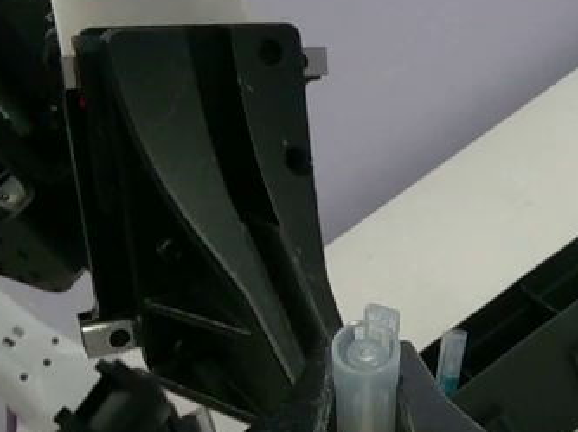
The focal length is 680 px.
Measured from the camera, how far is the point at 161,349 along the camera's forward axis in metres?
0.198

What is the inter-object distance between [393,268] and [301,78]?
53.8 cm

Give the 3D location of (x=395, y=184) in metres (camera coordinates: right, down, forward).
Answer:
(0.139, -0.041, 0.880)

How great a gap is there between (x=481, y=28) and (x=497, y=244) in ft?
1.080

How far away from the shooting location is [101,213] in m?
0.203

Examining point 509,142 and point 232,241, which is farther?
point 509,142

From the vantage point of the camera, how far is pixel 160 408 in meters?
0.554

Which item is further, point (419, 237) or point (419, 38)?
point (419, 38)

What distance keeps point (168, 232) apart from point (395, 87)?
688 mm

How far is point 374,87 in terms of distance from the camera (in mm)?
832

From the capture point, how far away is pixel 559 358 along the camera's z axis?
410 mm

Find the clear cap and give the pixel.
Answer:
[366,363]

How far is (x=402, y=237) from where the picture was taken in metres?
0.755

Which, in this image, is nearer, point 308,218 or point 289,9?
point 308,218

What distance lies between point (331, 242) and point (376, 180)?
10.7 centimetres

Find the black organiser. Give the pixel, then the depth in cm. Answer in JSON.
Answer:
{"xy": [570, 337], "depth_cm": 40.7}

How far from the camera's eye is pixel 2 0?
24.8 centimetres

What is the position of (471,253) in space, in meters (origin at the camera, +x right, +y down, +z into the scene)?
(0.182, 0.037, 0.664)

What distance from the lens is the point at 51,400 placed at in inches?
20.00
